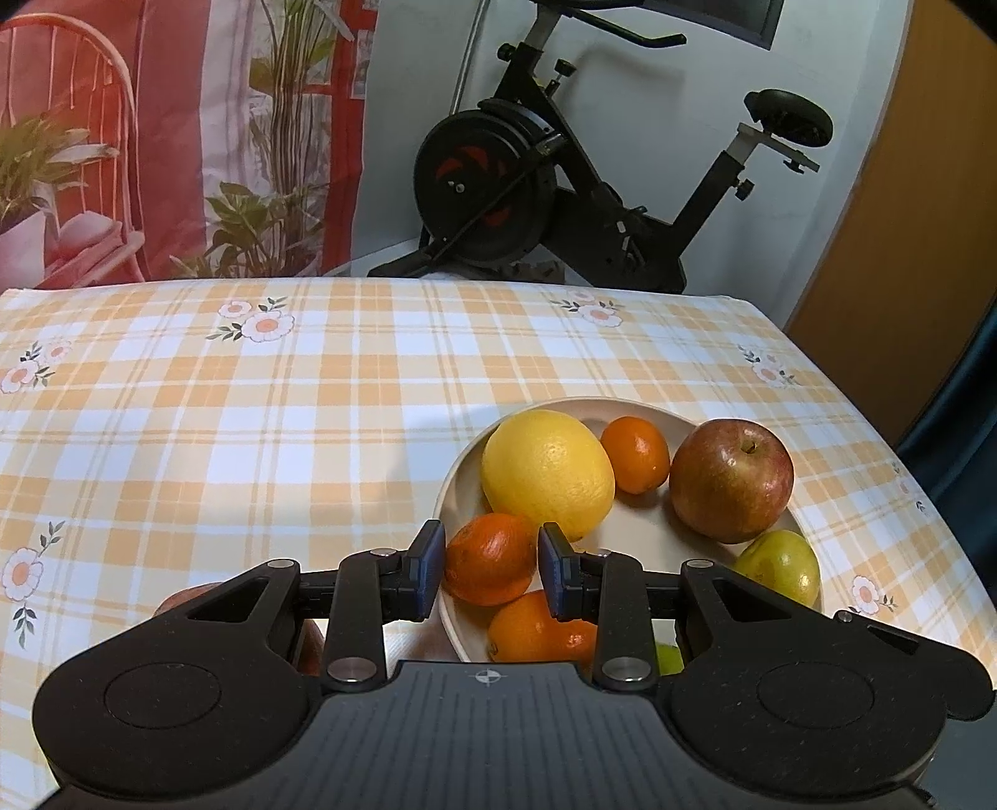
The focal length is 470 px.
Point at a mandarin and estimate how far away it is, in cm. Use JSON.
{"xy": [491, 559], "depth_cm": 15.4}
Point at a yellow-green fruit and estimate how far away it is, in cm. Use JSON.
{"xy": [779, 567], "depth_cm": 16.5}
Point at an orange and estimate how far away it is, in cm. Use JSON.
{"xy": [539, 630], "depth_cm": 14.5}
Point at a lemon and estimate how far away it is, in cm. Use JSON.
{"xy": [547, 474], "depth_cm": 17.7}
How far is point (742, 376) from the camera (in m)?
0.360
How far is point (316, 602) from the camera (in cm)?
9.0
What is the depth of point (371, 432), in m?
0.243
